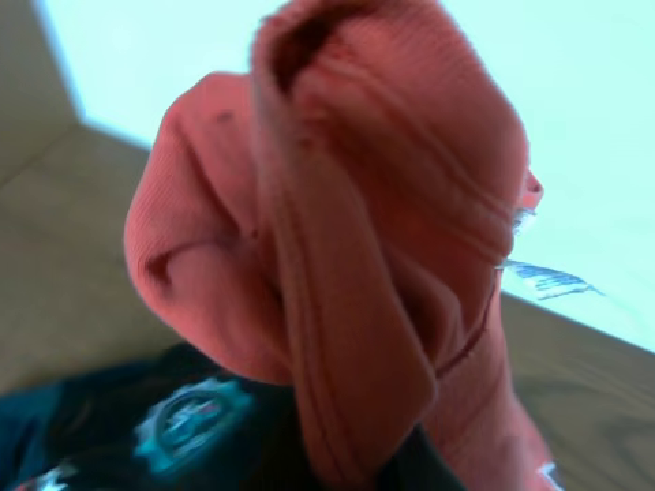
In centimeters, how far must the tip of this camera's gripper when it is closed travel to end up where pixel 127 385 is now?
29.5

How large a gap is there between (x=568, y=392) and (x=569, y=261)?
120 millimetres

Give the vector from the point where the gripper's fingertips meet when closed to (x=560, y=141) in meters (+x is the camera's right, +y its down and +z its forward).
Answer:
(0.162, -0.108, 0.211)

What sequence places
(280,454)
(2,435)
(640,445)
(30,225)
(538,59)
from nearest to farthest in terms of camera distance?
(280,454) → (538,59) → (2,435) → (640,445) → (30,225)

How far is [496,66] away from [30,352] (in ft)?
1.320

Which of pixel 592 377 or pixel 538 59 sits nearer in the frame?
pixel 538 59

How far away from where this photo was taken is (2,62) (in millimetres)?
386

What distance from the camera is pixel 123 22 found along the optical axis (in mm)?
382

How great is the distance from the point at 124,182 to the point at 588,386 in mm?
492

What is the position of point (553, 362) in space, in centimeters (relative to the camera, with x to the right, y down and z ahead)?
(21.3, 11.0, 40.5)

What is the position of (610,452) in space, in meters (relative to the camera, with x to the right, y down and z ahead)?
(0.242, 0.177, 0.362)

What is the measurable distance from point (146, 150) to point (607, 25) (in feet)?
1.422

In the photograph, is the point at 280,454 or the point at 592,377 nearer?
the point at 280,454

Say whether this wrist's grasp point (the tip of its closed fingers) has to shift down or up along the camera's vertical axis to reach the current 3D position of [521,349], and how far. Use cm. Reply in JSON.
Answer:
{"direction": "down", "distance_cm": 6.5}

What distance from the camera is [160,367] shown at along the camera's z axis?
349 mm

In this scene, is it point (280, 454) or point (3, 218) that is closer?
point (280, 454)

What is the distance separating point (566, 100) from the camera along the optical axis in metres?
0.285

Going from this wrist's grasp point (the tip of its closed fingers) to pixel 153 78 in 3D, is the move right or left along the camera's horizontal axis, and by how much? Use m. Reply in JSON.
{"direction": "left", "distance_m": 0.164}

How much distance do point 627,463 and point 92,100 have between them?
24.28 inches

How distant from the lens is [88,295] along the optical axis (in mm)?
385

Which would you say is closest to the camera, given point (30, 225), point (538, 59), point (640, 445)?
point (538, 59)

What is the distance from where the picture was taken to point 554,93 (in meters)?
0.285

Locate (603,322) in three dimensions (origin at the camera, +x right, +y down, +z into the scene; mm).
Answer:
(272, 76, 418)

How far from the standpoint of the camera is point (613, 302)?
0.393 metres

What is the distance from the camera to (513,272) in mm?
419

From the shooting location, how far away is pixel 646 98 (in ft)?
0.869

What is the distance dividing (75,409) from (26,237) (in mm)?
177
